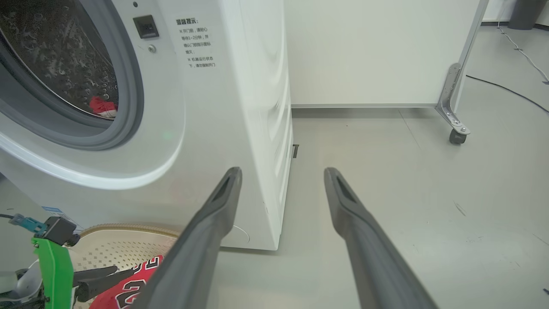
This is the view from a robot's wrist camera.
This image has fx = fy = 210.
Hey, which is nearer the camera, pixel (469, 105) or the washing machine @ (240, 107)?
washing machine @ (240, 107)
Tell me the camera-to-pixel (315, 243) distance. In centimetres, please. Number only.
51.8
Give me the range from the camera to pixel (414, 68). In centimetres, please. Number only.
73.4
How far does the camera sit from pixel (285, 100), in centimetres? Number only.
64.7
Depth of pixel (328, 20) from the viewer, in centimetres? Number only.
67.8
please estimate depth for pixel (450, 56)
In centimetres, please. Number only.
68.8
